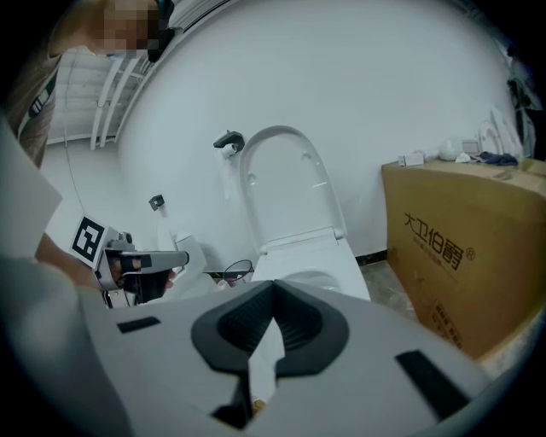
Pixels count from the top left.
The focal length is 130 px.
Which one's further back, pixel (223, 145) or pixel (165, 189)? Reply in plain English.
Probably pixel (165, 189).

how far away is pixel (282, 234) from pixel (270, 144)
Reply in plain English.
Straight line: 40.6 centimeters.

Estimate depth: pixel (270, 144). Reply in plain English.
Looks like 52.8 centimeters.

